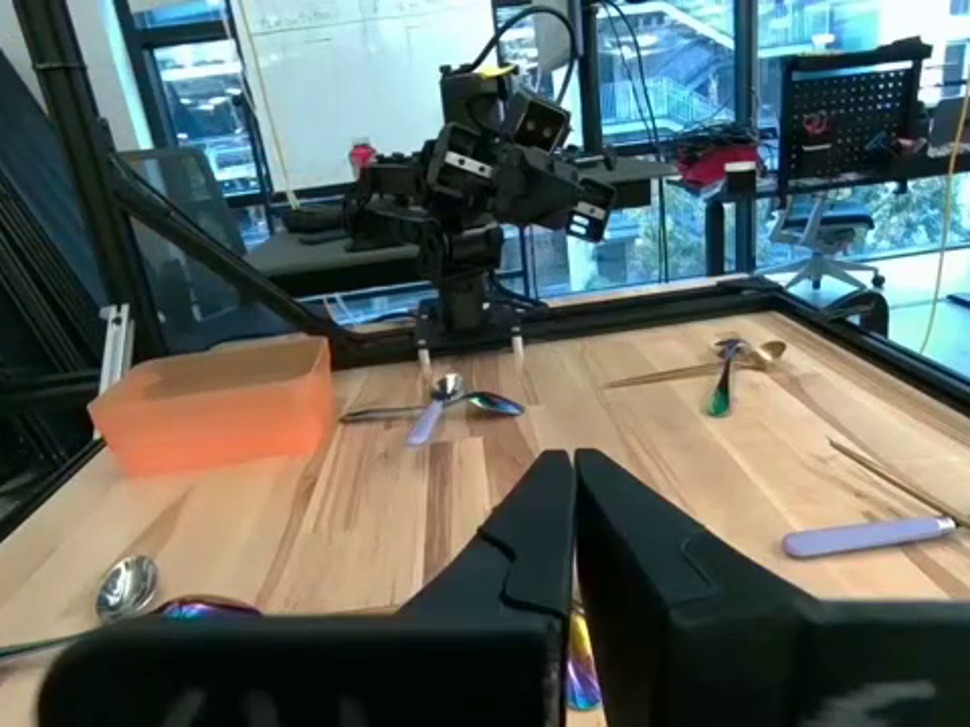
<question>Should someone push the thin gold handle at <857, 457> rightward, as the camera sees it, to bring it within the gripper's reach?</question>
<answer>no</answer>
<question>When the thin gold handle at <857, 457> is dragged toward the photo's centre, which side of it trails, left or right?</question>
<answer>right</answer>
